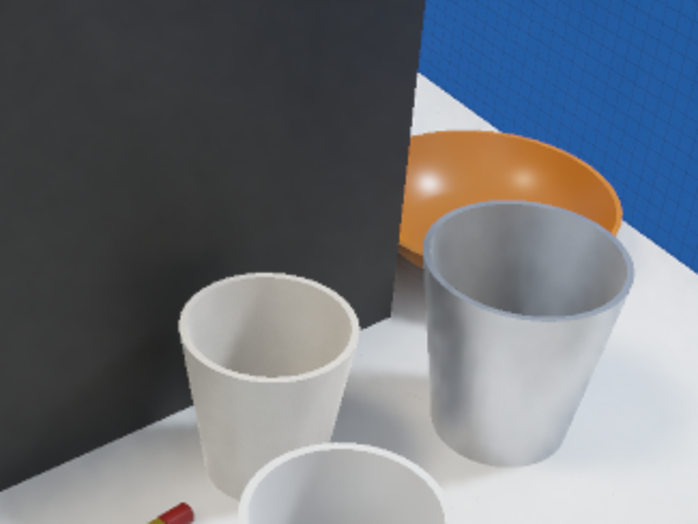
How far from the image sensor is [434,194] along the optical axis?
770 mm

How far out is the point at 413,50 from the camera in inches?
23.62

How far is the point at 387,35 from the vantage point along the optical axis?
0.585 m

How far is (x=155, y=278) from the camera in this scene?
56.5cm

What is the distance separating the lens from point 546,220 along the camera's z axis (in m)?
0.609
